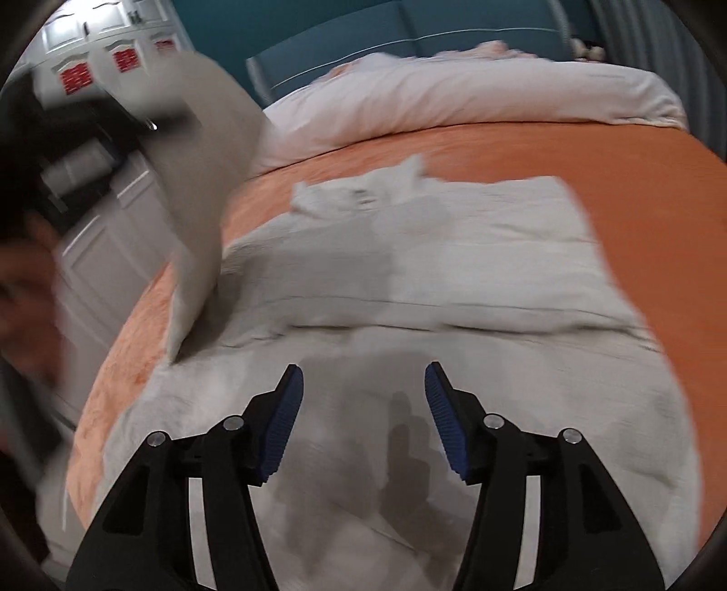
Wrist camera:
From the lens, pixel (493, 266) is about 22.0 cm away.
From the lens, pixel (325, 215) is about 36.6 cm away.
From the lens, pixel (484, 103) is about 50.3 cm away.
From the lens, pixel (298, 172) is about 72.0 cm away.
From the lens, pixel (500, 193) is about 28.7 cm away.
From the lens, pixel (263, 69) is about 120.9 cm away.
